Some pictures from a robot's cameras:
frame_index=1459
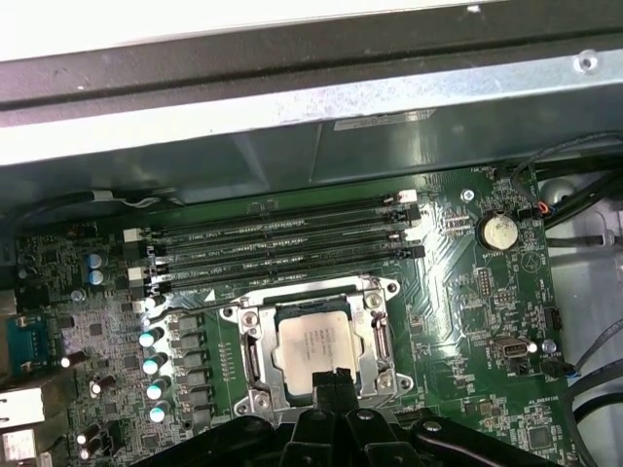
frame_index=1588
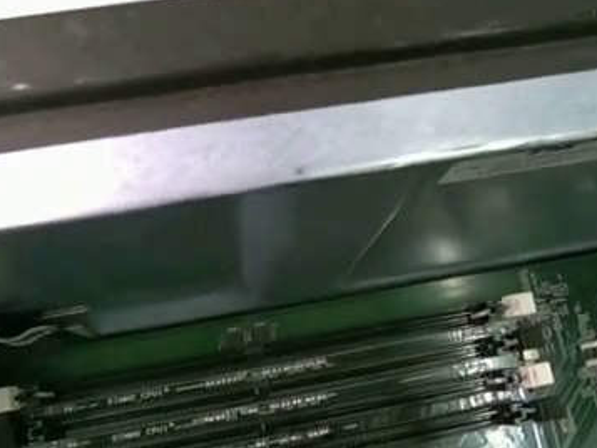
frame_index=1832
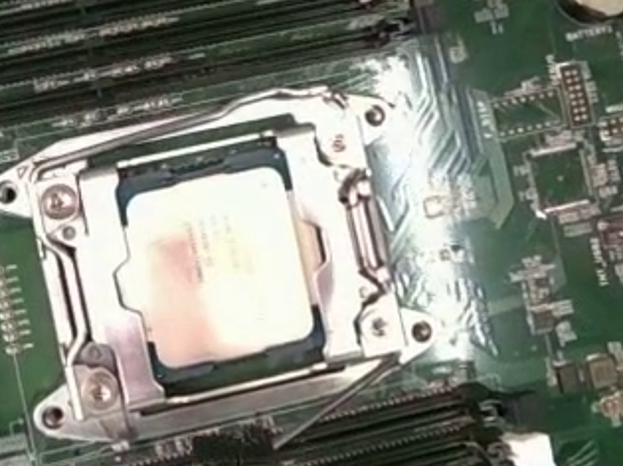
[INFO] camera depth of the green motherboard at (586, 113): 8.6 inches
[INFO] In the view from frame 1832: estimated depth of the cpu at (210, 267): 7.4 inches
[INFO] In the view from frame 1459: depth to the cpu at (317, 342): 8.3 inches
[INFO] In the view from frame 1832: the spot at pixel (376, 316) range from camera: 7.8 inches
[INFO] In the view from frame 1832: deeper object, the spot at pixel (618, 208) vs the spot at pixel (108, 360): the spot at pixel (618, 208)
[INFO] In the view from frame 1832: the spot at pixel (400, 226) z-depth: 8.1 inches
